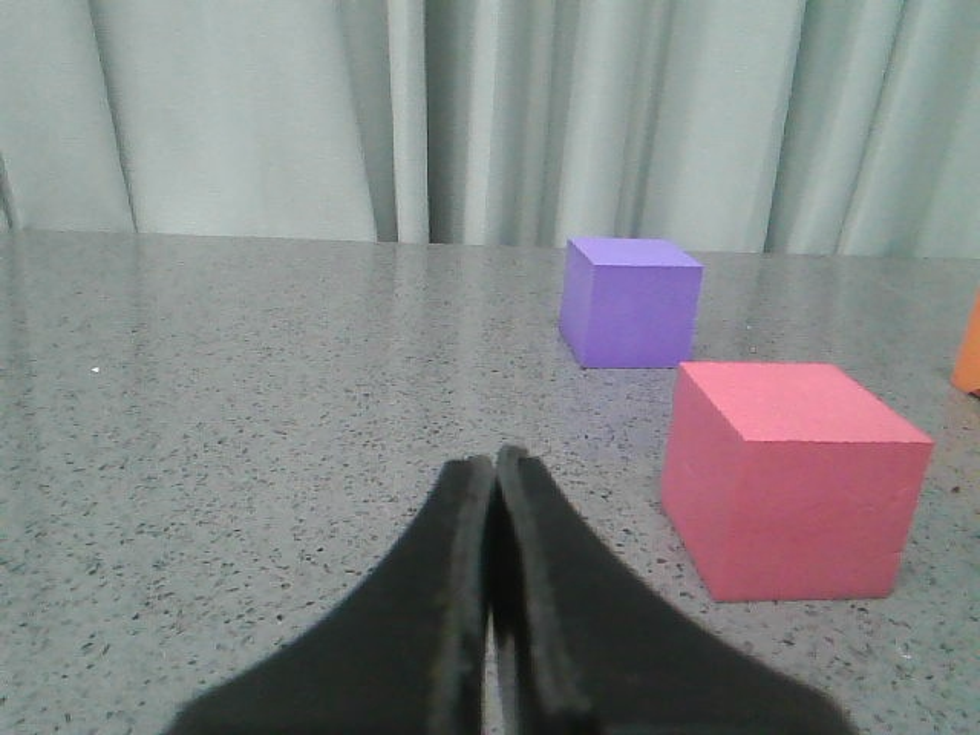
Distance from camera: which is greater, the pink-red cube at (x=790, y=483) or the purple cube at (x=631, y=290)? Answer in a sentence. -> Comparing the pink-red cube at (x=790, y=483) with the purple cube at (x=631, y=290), the object at greater depth is the purple cube.
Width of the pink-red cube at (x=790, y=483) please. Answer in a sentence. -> A grasp on the pink-red cube at (x=790, y=483) requires a jaw opening of about 8.6 centimetres.
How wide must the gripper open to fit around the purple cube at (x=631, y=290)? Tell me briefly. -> In reality, the purple cube at (x=631, y=290) is 7.7 centimetres wide.
